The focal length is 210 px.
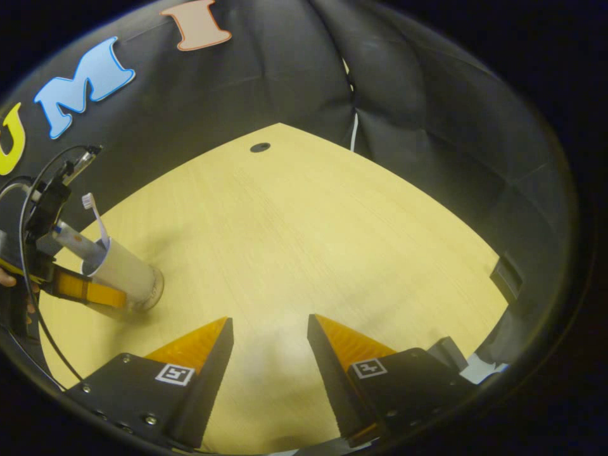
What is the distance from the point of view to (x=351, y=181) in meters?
0.369

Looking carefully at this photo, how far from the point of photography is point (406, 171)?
56.0 cm

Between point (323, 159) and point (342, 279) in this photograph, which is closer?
point (342, 279)

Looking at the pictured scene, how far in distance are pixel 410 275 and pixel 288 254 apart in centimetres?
17.3

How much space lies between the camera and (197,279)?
264 millimetres

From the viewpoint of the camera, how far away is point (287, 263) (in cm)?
27.2

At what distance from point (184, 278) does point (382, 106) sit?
2.193ft

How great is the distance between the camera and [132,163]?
41.4 centimetres

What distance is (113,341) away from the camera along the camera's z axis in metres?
0.177

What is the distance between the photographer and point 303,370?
17.6cm

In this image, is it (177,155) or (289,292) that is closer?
(289,292)

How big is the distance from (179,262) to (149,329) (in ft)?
0.467

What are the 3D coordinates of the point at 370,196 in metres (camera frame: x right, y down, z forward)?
(0.117, -0.062, 0.338)

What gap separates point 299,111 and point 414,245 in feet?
1.867

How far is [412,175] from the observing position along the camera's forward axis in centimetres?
55.0

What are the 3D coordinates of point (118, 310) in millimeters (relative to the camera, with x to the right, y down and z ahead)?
(-327, 172, 222)

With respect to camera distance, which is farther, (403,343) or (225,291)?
(225,291)

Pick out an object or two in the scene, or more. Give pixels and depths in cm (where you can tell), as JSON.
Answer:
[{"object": "cup", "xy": [127, 275], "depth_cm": 19.1}, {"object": "black cloth wall", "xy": [428, 126]}]
